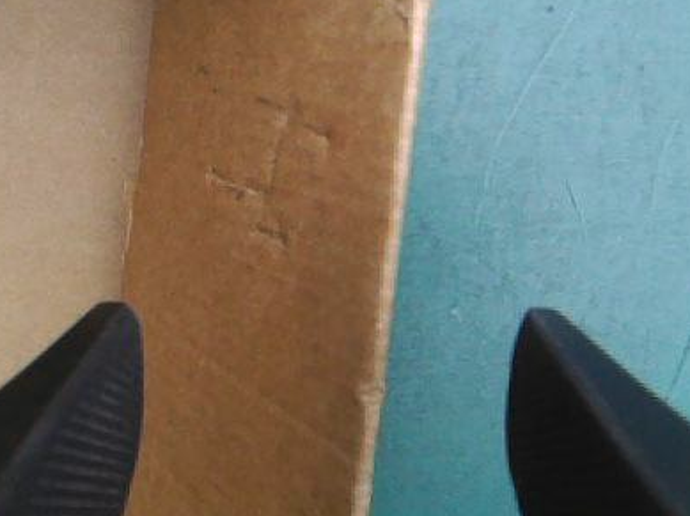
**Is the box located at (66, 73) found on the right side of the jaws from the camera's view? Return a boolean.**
false

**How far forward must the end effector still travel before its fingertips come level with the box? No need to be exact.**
132mm

